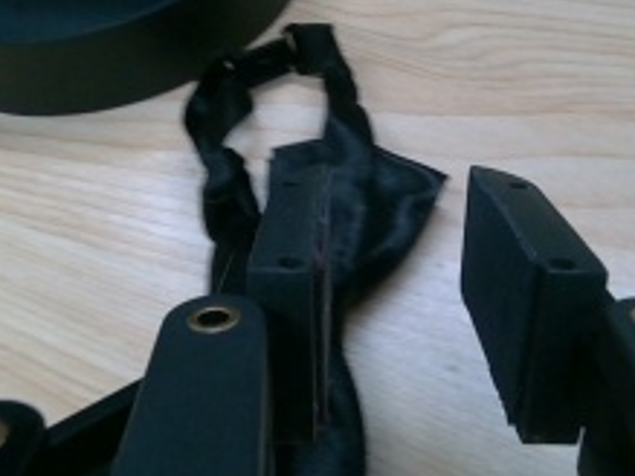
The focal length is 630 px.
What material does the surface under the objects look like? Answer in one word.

Wood

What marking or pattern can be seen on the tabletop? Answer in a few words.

Pale streaky grain lines

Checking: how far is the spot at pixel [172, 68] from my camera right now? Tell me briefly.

It's roughly 19.0 cm from the lens.

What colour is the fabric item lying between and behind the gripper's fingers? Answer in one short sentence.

The fabric item is black.

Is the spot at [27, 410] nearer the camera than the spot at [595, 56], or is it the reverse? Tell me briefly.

The spot at [27, 410].

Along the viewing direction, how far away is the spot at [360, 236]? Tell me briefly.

It's 14.8 cm away.

